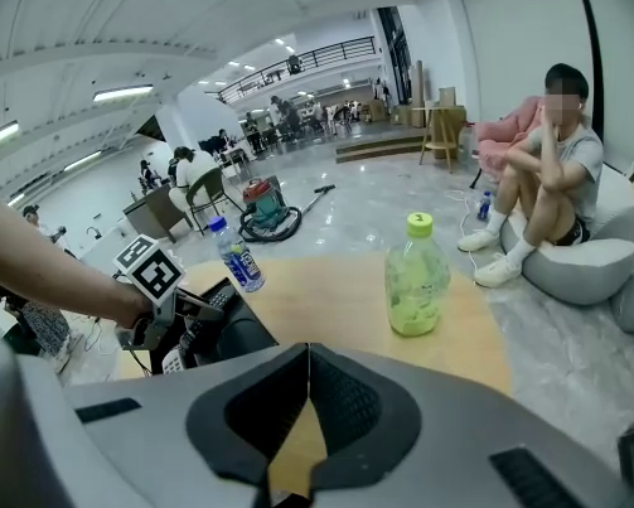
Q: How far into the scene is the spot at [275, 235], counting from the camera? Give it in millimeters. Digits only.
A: 1588
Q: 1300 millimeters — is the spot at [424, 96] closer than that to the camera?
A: No.
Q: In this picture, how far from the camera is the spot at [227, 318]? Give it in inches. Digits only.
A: 13.4
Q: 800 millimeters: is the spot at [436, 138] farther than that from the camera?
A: Yes.
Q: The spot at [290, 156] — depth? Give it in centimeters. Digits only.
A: 372.6
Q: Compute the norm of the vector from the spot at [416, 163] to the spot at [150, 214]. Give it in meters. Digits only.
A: 3.590
